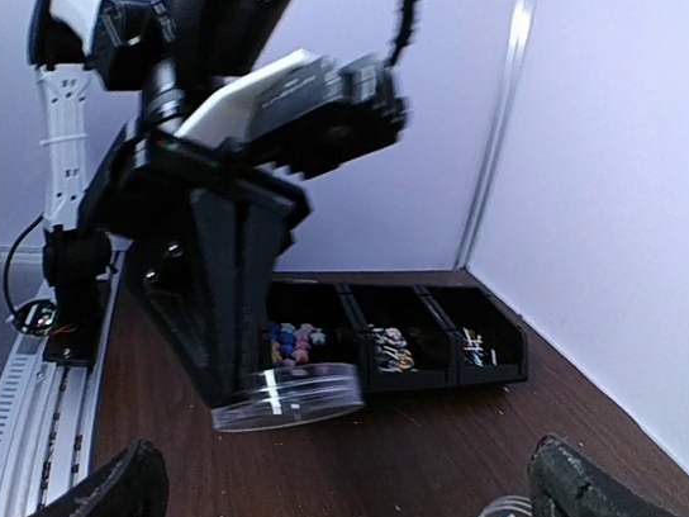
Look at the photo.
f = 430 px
depth difference (the surface at <493, 257> farther than the surface at <47, 31>)	0.543 m.
estimated depth of the surface at <557, 483>	0.079 m.
distance from camera to the surface at <41, 304>	0.519 m.
the surface at <6, 439> z-depth	0.317 m.
distance camera to the surface at <594, 165>	0.642 m.
